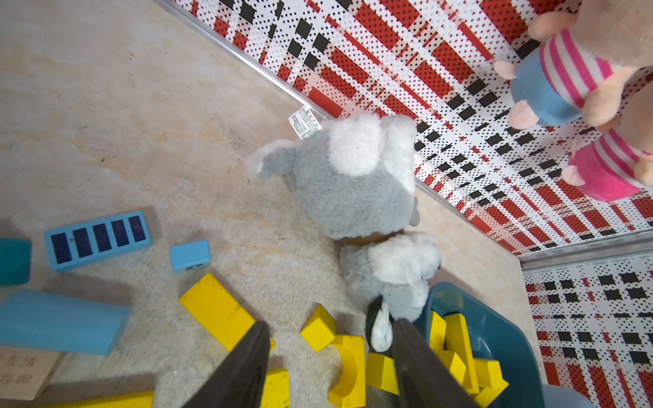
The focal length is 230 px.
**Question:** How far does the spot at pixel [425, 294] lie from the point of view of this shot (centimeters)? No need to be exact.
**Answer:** 25

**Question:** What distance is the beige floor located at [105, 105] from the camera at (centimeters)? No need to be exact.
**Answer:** 23

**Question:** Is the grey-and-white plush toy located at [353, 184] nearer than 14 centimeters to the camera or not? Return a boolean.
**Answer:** false

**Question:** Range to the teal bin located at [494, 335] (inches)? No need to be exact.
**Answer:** 15

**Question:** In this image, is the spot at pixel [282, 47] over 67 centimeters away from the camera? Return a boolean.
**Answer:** false

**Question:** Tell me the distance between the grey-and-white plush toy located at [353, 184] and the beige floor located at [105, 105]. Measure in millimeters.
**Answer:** 259

